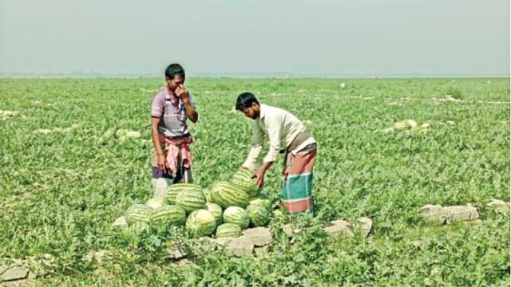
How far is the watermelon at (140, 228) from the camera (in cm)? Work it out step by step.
Opposite edges: (128, 228), (150, 228)
Actual size ≈ 21.2 cm
Size in the image = 150 − 128 = 22 px
Focal length ≈ 600 px
Distance = focal length × actual size / size in the image = 600 × 21.2 / 22 = 578.2 cm
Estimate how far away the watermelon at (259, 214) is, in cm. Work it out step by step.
Opposite edges: (247, 214), (269, 215)
Actual size ≈ 23.4 cm
Size in the image = √((269 − 247)² + (215 − 214)²) = 22 px
Distance = focal length × actual size / size in the image = 600 × 23.4 / 22 = 638.2 cm
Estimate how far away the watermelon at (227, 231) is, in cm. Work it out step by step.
Opposite edges: (215, 231), (242, 230)
Actual size ≈ 26.7 cm
Size in the image = √((242 − 215)² + (231 − 230)²) = 27 px
Distance = focal length × actual size / size in the image = 600 × 26.7 / 27 = 593.3 cm
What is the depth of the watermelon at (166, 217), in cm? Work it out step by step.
Opposite edges: (149, 218), (186, 213)
Actual size ≈ 36.8 cm
Size in the image = √((186 − 149)² + (218 − 213)²) = 37 px
Distance = focal length × actual size / size in the image = 600 × 36.8 / 37 = 596.8 cm
